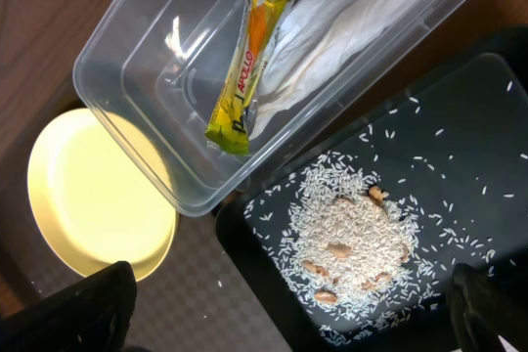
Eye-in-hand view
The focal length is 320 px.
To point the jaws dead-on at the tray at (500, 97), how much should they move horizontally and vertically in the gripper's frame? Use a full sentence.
Move the gripper 15.5 centimeters to the right and 2.7 centimeters up.

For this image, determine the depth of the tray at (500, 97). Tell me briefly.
That's 23.1 centimeters.

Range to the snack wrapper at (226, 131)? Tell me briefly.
Approximately 24.1 centimeters.

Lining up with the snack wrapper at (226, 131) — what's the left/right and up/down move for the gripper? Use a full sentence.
4.7 centimeters to the left and 0.1 centimeters up should do it.

